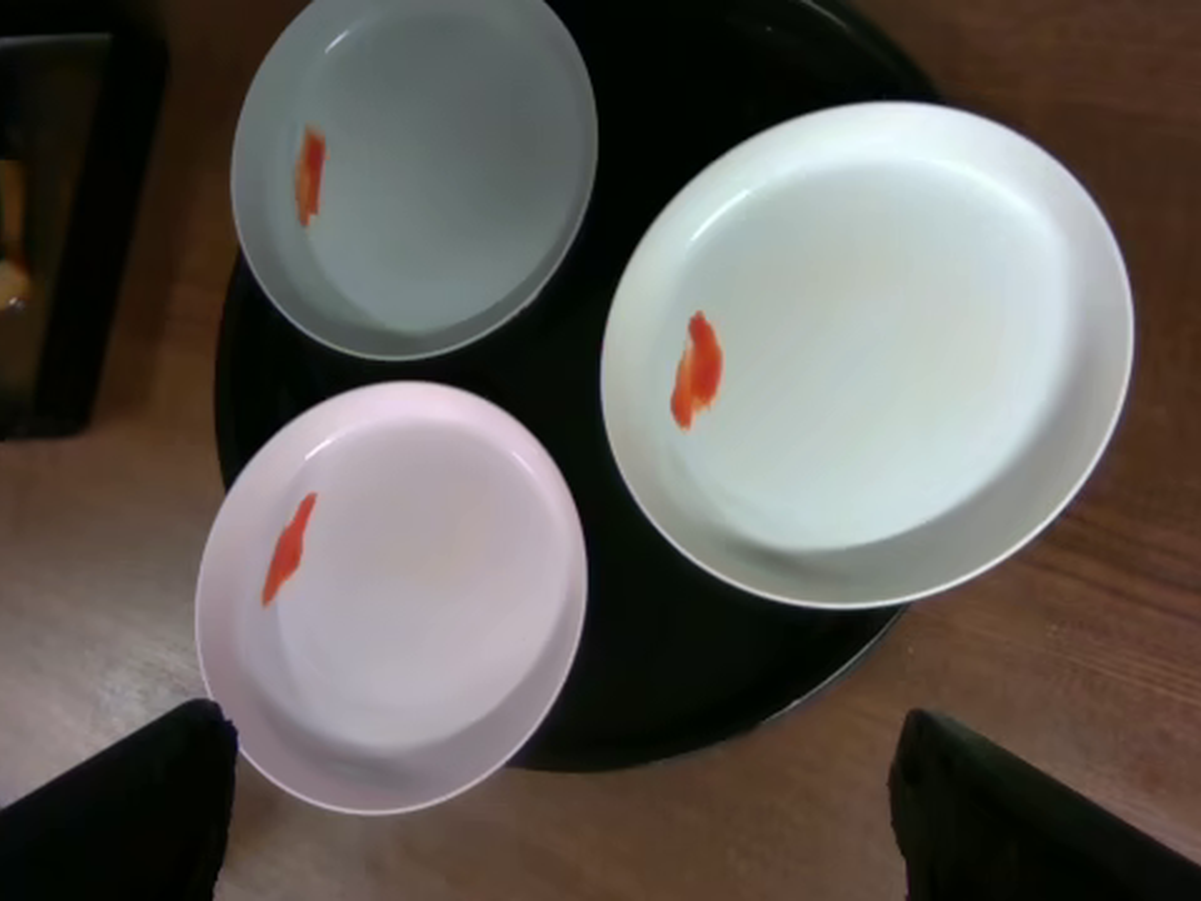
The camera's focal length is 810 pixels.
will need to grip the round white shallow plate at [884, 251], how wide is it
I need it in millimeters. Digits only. 184
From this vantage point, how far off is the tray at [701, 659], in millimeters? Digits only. 335
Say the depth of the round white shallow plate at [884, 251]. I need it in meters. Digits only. 0.317
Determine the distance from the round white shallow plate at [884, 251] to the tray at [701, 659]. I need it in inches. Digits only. 7.0
